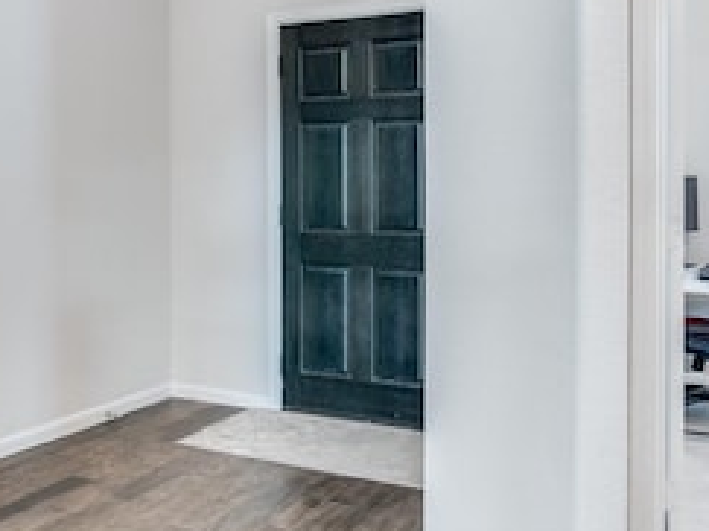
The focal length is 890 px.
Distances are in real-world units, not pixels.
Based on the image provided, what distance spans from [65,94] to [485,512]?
116 inches

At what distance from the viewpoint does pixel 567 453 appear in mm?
1995

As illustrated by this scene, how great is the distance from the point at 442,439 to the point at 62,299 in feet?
7.81

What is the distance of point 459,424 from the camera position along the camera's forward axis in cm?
246

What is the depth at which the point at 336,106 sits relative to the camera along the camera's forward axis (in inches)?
186

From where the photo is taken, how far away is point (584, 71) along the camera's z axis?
1903mm

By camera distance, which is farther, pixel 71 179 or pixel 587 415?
pixel 71 179

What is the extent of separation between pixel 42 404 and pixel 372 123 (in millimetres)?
2169

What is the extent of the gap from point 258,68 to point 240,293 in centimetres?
126

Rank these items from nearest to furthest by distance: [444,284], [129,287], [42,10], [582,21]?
[582,21], [444,284], [42,10], [129,287]

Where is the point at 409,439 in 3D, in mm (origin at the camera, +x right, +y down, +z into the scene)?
(237, 831, 4538)

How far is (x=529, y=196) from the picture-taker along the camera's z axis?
209 cm

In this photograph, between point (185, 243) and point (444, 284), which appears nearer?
point (444, 284)

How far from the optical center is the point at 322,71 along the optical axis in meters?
4.73

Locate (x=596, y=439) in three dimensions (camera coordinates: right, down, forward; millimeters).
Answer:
(478, 347, 1976)

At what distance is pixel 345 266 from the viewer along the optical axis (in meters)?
4.79

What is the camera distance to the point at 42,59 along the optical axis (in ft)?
13.2

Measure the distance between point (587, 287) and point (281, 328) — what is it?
10.2 feet

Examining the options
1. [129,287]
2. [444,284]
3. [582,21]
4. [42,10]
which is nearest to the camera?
[582,21]

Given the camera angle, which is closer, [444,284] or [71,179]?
[444,284]

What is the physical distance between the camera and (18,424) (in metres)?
4.00

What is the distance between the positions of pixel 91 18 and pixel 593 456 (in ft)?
11.2

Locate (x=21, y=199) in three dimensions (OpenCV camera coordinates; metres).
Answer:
(-1.55, -0.31, 3.95)
